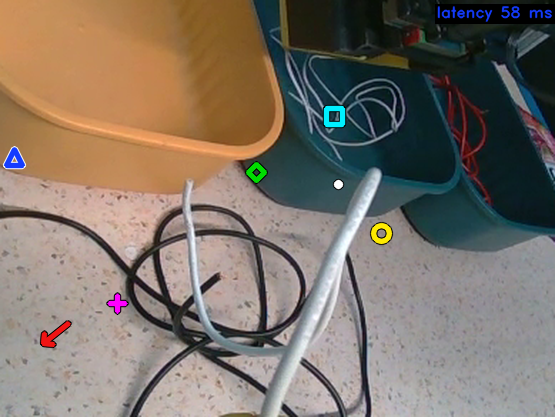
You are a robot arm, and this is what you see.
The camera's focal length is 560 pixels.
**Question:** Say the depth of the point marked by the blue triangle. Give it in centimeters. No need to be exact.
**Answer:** 24

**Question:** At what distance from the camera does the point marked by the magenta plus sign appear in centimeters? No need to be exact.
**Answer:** 26

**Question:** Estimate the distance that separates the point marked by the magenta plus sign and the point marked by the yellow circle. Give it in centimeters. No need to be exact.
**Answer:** 23

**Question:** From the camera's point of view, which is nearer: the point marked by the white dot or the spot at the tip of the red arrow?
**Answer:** spot at the tip of the red arrow

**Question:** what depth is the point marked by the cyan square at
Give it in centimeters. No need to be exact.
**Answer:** 45

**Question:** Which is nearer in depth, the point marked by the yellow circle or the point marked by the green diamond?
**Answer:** point marked by the green diamond

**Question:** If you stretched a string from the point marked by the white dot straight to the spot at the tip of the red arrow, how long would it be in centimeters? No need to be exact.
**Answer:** 18

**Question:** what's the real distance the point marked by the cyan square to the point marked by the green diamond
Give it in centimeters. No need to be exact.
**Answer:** 13

